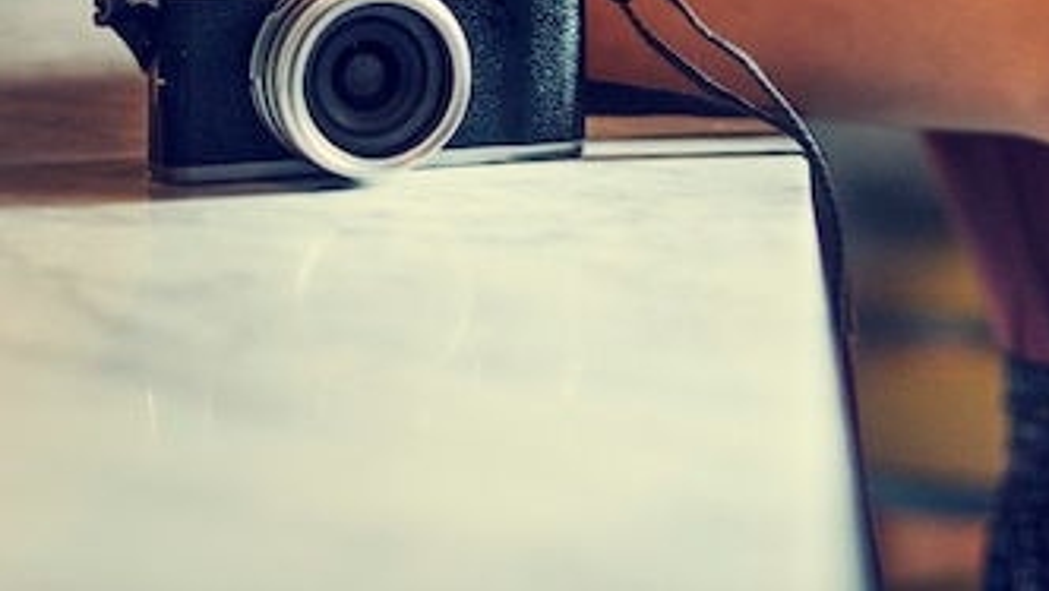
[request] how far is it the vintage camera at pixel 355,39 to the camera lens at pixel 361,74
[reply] Best guess: 0.010 m.
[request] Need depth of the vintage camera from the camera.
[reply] It's roughly 1.057 m from the lens.
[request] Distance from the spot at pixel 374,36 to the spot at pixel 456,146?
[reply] Straight line: 0.051 m.
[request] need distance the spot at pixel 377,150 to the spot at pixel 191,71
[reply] That's roughly 0.057 m.
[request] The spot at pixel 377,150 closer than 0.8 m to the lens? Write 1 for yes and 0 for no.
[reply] 0
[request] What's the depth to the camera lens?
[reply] It's 1.056 m away.
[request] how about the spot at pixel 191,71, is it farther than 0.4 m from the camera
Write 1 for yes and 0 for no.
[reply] 1
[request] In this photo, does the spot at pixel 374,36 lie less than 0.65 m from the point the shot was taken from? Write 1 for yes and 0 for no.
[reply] 0
